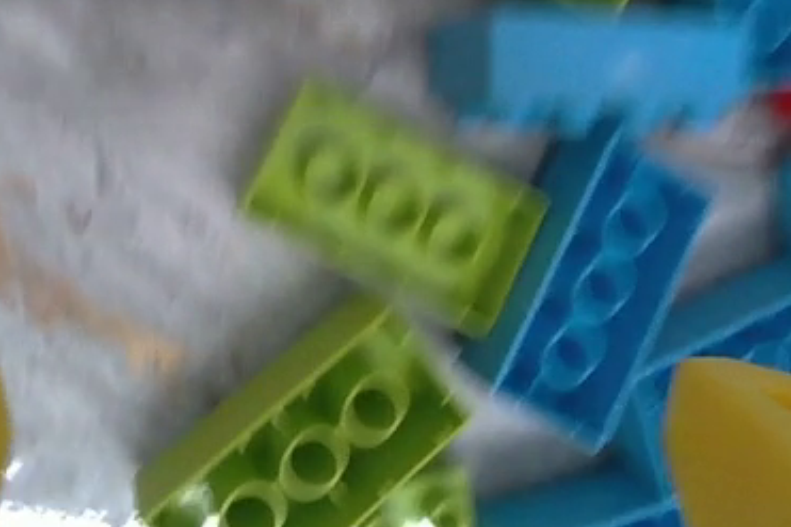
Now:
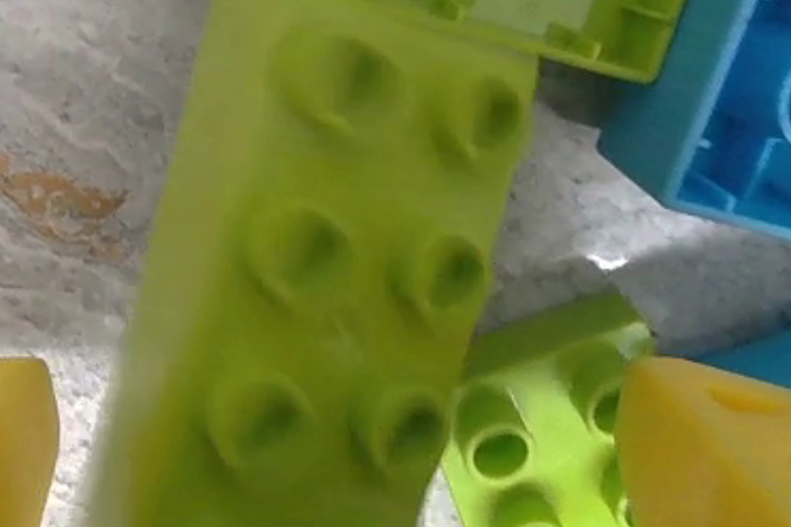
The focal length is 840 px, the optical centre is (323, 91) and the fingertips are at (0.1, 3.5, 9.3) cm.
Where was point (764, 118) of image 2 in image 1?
[536, 361]
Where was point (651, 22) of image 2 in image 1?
[493, 296]
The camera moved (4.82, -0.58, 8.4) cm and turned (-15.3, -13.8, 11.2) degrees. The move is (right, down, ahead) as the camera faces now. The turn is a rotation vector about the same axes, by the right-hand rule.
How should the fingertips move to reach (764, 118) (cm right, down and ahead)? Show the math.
In image 1: (536, 361)
Lens distortion: too large to triangulate
Depth by eye ≈ 8.9 cm
Right of the camera = (x - centre x) · depth / focal length = (764 - 323) · 8.9 / 840 = 4.7 cm
Down from the camera = (y - centre y) · depth / focal length = (118 - 91) · 8.9 / 840 = 0.3 cm
From the fingertips = (right, down, depth) - fingertips = (4.7, 0.3, 8.9) - (0.1, 3.5, 9.3) = (4.6, -3.2, -0.4) cm
If I closed now, would that point be between the fingertips? no
